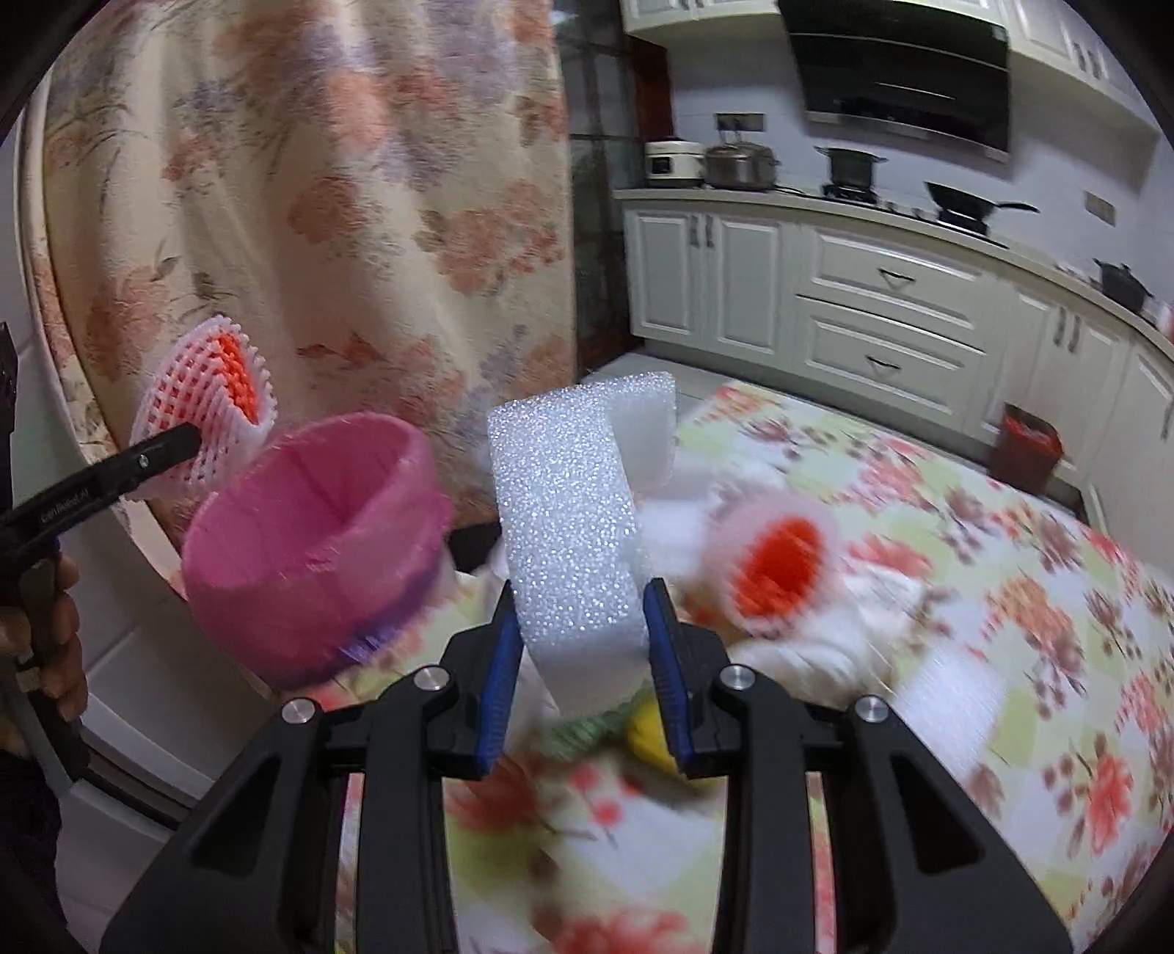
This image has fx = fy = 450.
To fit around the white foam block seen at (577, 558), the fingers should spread 0.033 metres.
